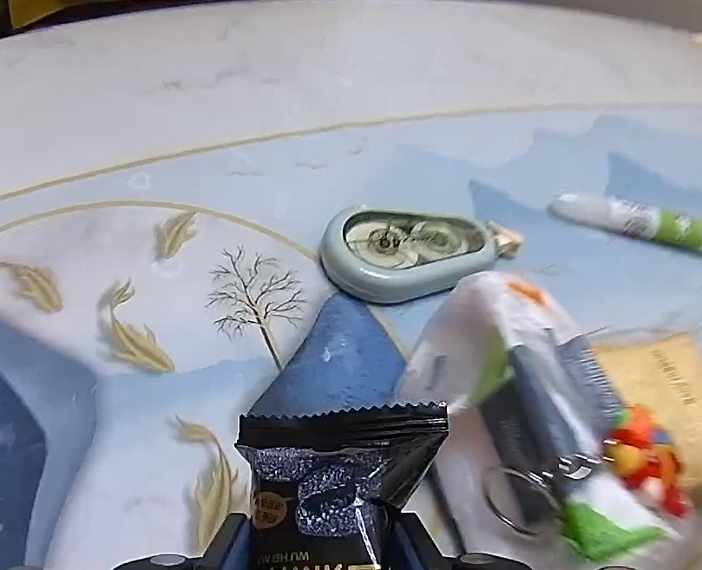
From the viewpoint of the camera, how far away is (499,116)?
41.7 centimetres

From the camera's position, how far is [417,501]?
220mm

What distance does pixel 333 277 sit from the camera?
0.927 ft

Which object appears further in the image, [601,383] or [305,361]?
[305,361]

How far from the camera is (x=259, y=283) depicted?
0.278 metres

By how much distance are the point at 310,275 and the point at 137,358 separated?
0.278 feet

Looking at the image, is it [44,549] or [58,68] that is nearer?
[44,549]

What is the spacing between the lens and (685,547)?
0.226 meters

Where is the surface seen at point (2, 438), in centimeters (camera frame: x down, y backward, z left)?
(5.2, -20.6, 12.6)

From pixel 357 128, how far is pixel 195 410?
20.6 centimetres

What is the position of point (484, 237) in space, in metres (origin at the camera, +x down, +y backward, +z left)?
(-0.023, -0.303, -0.063)

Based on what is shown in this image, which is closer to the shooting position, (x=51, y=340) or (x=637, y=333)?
(x=51, y=340)

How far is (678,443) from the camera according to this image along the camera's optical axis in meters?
0.229

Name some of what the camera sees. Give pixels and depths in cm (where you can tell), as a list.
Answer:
- tan pouch (698, 404): 24.2 cm
- correction tape (403, 241): 29.2 cm
- glue pen (646, 224): 34.8 cm
- black snack packet (329, 491): 13.4 cm
- keyring toy (648, 460)
- tabletop (155, 83): 37.5 cm

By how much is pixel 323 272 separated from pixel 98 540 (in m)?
0.150

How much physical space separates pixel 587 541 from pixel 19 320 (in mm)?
224

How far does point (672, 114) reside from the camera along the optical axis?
500mm

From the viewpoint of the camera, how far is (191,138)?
34.1 cm
